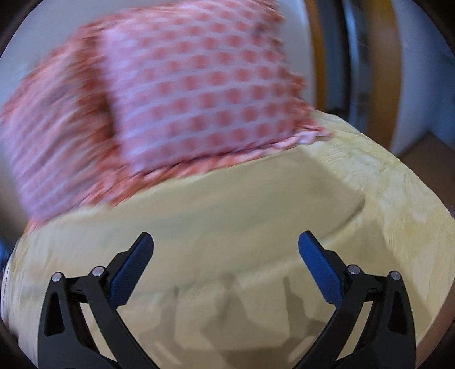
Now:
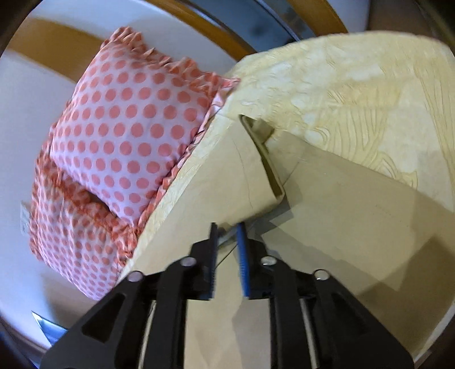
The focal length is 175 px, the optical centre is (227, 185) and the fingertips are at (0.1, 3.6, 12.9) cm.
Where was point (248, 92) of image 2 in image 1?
[340, 156]
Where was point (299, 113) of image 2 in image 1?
[382, 212]
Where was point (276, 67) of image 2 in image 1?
[368, 157]
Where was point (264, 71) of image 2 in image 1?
[356, 149]
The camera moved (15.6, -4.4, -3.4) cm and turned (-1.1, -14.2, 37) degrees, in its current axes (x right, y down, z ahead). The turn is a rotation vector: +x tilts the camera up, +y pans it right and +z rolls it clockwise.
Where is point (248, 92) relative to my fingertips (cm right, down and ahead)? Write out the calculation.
Same point in image 1: (340, 156)
Lens distortion: too large to triangulate
Depth by eye ~ 24.9 cm
Right of the camera ~ 3.5 cm
Down from the camera ~ -14.9 cm
From the fingertips = (right, down, depth) - fingertips = (3.5, -14.9, 24.9) - (0.1, 3.6, 12.9) = (3.4, -18.5, 12.0) cm
Between the fingers? no
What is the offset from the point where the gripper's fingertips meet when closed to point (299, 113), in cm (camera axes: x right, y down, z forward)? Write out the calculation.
Same point in image 1: (382, 212)
Lens distortion: too large to triangulate
Depth by eye ~ 14.5 cm
Right of the camera ~ 6.8 cm
Down from the camera ~ -6.9 cm
From the fingertips = (right, down, depth) - fingertips = (6.8, -6.9, 14.5) - (0.1, 3.6, 12.9) = (6.7, -10.5, 1.6) cm
Between the fingers? no
